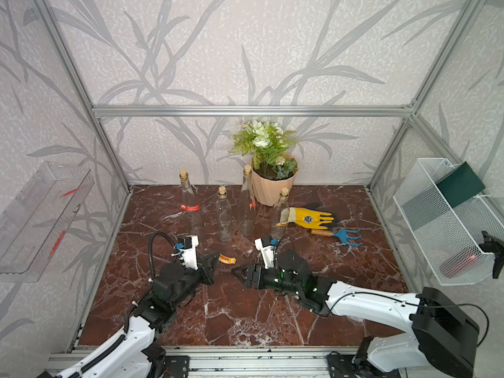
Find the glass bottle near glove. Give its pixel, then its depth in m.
(281, 211), 1.075 m
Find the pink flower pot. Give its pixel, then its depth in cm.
(266, 191), 106.5 cm
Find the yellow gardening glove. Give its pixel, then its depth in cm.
(302, 217), 109.4 cm
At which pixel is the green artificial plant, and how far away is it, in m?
(267, 144), 0.958 m
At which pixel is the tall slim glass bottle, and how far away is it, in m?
(247, 210), 1.011 m
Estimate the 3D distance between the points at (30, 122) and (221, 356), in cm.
86.4
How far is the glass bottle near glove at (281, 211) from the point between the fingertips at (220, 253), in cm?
39.5
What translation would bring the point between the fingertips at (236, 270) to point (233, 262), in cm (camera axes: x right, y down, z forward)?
-1.0, -1.6, 2.7
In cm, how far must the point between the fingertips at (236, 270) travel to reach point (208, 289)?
19.8
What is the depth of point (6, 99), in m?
0.633
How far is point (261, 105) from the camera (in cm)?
97.0
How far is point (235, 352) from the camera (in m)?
0.795
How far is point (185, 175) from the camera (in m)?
0.819
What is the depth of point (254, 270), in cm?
70.0
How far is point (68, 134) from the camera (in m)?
0.869
